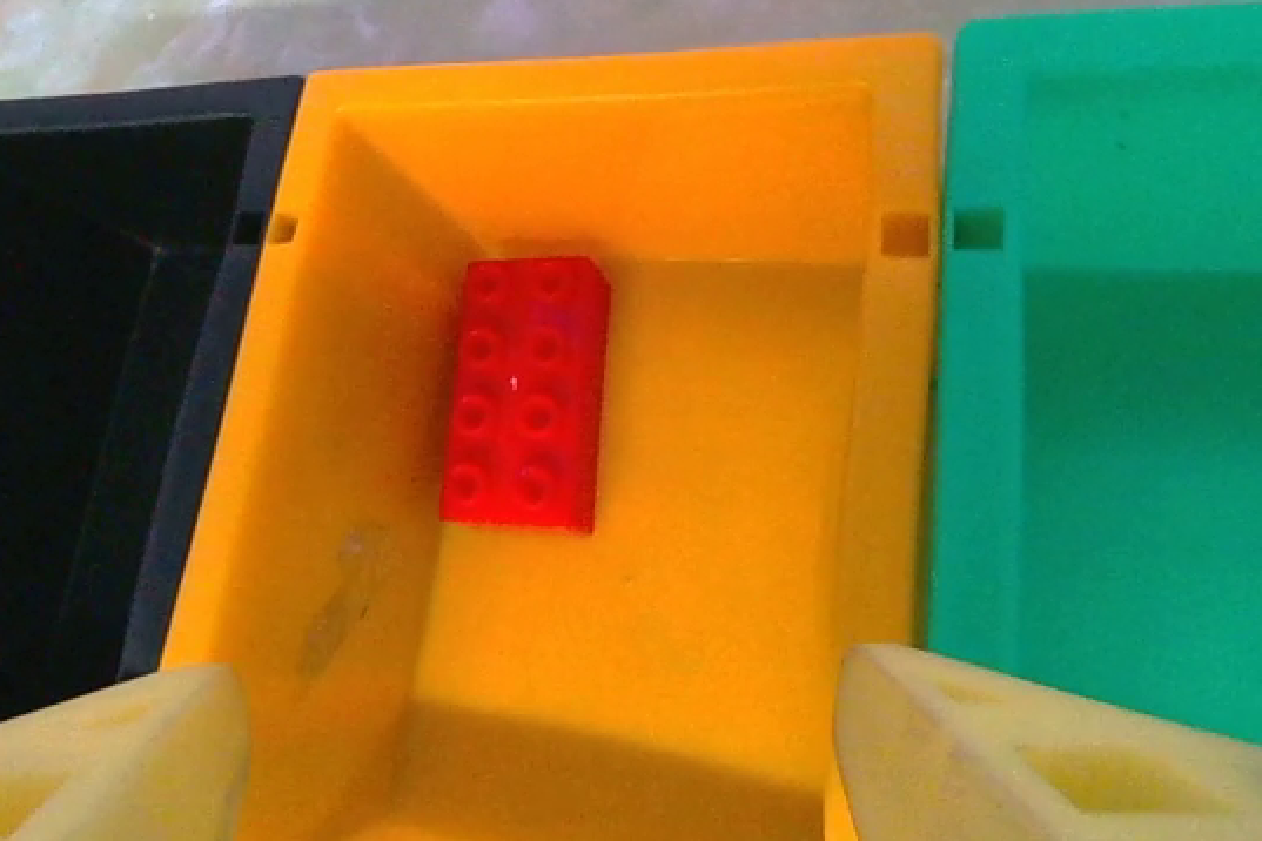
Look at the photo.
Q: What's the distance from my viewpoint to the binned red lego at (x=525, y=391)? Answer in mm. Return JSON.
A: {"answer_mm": 211}
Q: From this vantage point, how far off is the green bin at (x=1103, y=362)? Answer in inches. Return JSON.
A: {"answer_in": 7.4}
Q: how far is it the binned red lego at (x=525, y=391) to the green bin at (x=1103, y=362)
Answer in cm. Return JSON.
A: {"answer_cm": 12.2}
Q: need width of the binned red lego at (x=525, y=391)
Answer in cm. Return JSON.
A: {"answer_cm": 3.5}
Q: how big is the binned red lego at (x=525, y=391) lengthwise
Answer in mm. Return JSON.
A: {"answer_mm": 63}
